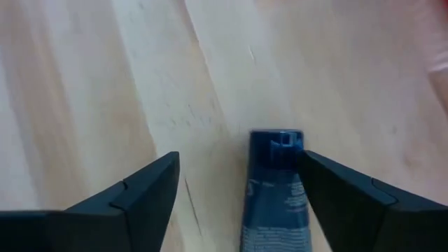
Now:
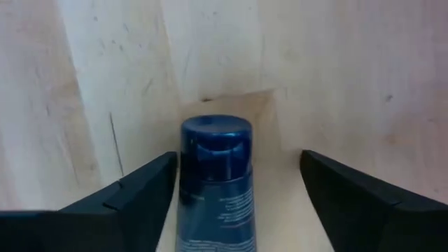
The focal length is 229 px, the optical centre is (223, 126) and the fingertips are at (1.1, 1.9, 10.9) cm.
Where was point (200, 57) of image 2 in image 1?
[248, 121]
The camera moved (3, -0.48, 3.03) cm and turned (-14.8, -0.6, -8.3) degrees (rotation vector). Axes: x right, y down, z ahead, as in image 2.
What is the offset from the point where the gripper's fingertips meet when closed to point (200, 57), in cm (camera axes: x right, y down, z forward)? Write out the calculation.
Same point in image 1: (248, 121)
Lens distortion: small
Corrected for the turn = (248, 121) rotated by (14.8, 0.6, 8.3) degrees = (256, 64)
Parallax in x = 256 - 200 = 56 px
Pixels from centre = 256 - 223 = 33 px
Depth = (focal length · move right - pixels from centre · move ahead) / parallax = (229 · 3 - 33 · 3.03) / 56 = (687 - 99.99) / 56 = 587.01 / 56 = 10.5 cm
Right of the camera = (x - centre x) · depth / focal length = (200 - 223) · 10.5 / 229 = -1.1 cm
Down from the camera = (y - centre y) · depth / focal length = (57 - 126) · 10.5 / 229 = -3.2 cm
Offset = (right, down, depth) - fingertips = (-1.1, -3.2, 10.5) - (1.1, 1.9, 10.9) = (-2.2, -5.1, -0.4) cm
Between the fingers? no
